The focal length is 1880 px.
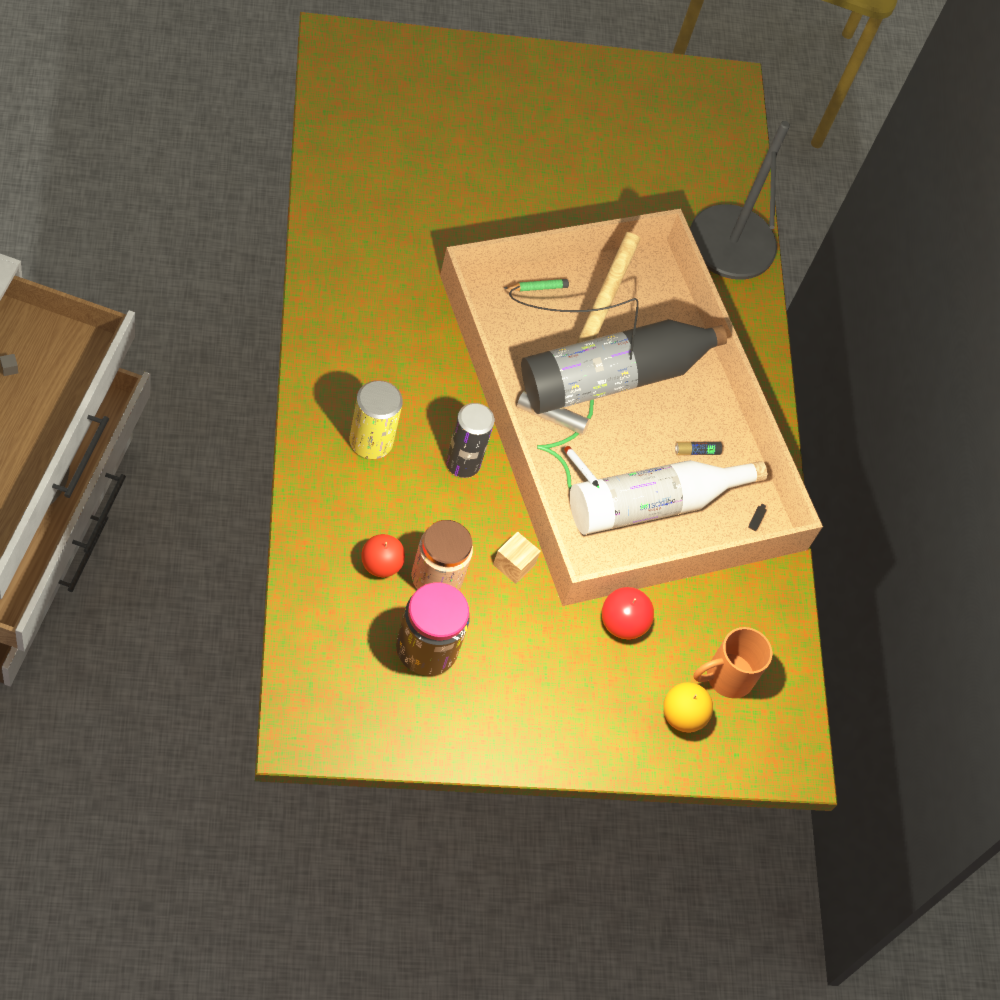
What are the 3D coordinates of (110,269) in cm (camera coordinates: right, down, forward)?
(-81.9, -48.5, 395.3)

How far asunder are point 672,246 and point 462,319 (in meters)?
0.40

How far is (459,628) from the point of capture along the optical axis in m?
2.54

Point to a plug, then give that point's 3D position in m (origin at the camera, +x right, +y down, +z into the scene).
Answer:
[757,517], at (0.391, 0.027, 2.853)

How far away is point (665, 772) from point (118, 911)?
1170 millimetres

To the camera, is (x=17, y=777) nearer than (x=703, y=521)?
No

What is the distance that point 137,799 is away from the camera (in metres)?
3.40

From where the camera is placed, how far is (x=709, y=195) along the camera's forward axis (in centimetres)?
316.1

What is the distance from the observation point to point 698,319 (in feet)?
9.93

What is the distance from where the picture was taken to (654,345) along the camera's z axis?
2807 millimetres

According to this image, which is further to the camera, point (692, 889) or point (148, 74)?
point (148, 74)

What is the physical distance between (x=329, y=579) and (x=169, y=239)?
1555 mm

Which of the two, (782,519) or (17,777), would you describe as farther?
(17,777)

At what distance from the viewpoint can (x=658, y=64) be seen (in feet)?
10.79

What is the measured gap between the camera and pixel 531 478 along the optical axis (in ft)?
9.03

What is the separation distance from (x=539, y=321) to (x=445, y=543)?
50.9 centimetres

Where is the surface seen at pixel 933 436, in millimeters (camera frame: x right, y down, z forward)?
(722, -106, 3130)

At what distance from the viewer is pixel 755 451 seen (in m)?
2.92
